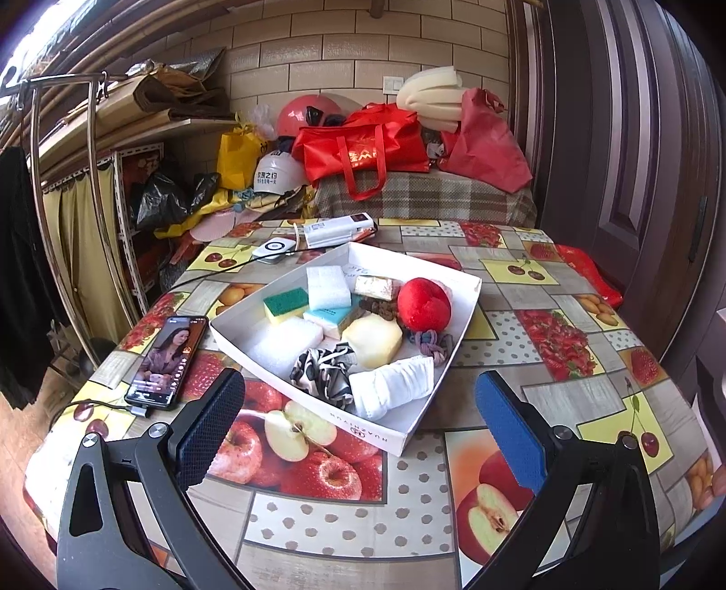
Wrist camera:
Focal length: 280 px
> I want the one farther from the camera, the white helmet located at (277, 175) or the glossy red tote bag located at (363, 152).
white helmet
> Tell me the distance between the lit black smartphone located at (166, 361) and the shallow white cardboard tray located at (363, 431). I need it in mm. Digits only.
246
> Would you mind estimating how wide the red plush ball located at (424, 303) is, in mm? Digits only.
62
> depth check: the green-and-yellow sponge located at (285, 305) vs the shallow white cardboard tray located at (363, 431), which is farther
green-and-yellow sponge
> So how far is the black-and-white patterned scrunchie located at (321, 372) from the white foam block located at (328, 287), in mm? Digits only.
128
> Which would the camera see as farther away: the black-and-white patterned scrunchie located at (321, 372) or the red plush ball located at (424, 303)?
red plush ball
